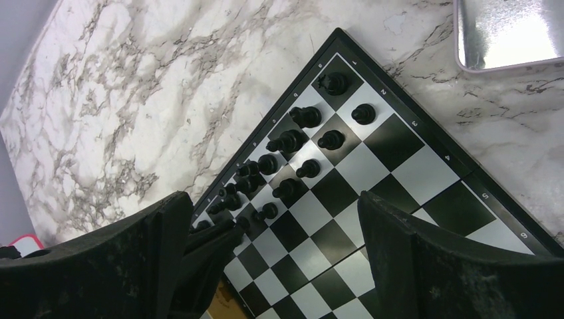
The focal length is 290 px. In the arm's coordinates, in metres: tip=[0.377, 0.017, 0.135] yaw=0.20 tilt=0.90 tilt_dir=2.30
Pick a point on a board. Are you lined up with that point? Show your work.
Board: pixel (298, 275)
Spot straight below the gripper: (345, 170)
Gap right in the picture ≈ -0.046 m
Gap up in the picture ≈ -0.107 m
Picture right, in the arm's axes = (cos(yaw), sin(yaw)) = (cos(0.20), sin(0.20)) = (0.980, 0.199)
Picture up, in the arm's axes = (-sin(yaw), cos(yaw)) = (-0.199, 0.980)
Move = gap right · picture right + gap up · picture up = -0.046 · (0.980, 0.199) + (-0.107) · (-0.199, 0.980) = (-0.024, -0.114) m
Goal = tip + move = (0.377, 0.017) + (-0.024, -0.114) = (0.353, -0.097) m
Distance to move = √((-0.024)² + (-0.114)²) = 0.116 m
Lined up (within 0.02 m)? 0.116 ≥ 0.02, so no
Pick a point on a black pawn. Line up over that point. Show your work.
Black pawn: pixel (332, 141)
Spot straight below the gripper: (345, 170)
Gap right in the picture ≈ -0.008 m
Gap up in the picture ≈ 0.024 m
Picture right, in the arm's axes = (cos(yaw), sin(yaw)) = (cos(0.20), sin(0.20)) = (0.980, 0.199)
Picture up, in the arm's axes = (-sin(yaw), cos(yaw)) = (-0.199, 0.980)
Move = gap right · picture right + gap up · picture up = -0.008 · (0.980, 0.199) + 0.024 · (-0.199, 0.980) = (-0.013, 0.022) m
Goal = tip + move = (0.377, 0.017) + (-0.013, 0.022) = (0.364, 0.039) m
Distance to move = √((-0.013)² + 0.022²) = 0.026 m
Lined up before moving (within 0.02 m)? 0.026 ≥ 0.02, so no
